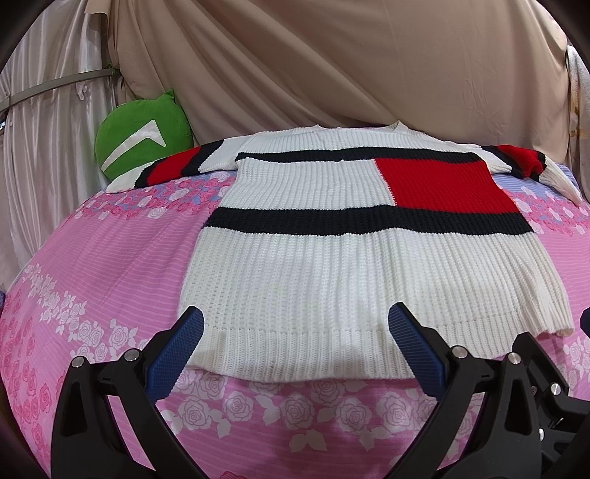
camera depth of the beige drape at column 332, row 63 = 376 millimetres.
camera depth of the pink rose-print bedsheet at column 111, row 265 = 237 millimetres.
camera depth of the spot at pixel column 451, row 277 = 157 millimetres.
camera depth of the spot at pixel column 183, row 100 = 519 millimetres.
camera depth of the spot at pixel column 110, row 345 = 145 millimetres.
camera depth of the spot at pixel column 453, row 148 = 352 millimetres.
